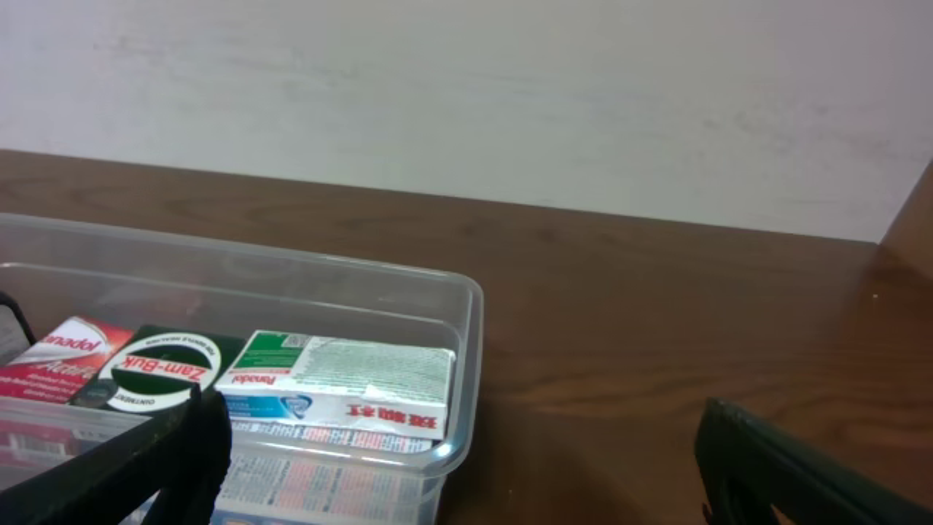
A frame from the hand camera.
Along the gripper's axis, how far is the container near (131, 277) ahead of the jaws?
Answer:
0.189 m forward.
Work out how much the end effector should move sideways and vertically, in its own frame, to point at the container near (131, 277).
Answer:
Shift 0.208 m left and 0.060 m down.
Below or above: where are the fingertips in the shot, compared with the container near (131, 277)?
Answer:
The fingertips appear below the container near (131, 277) in the shot.
